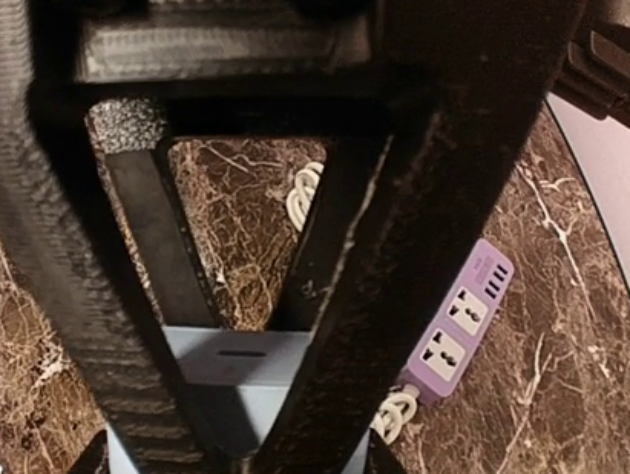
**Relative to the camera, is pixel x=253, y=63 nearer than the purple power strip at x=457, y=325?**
Yes

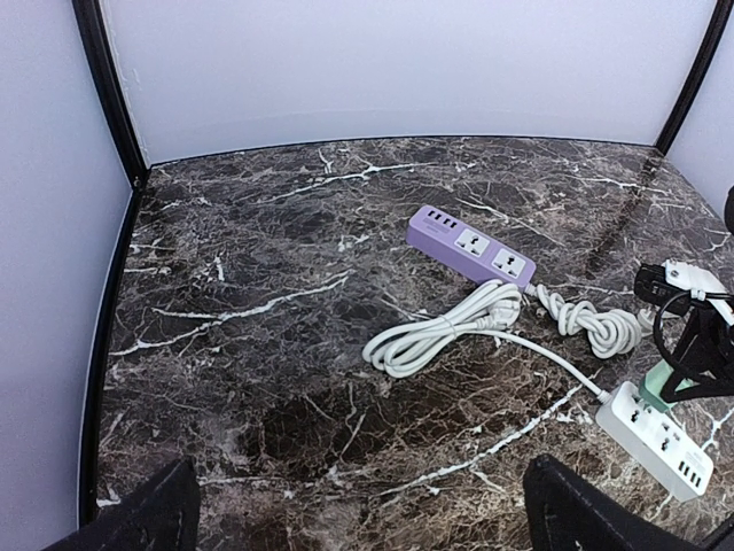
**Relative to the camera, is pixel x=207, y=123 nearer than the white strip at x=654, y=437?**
No

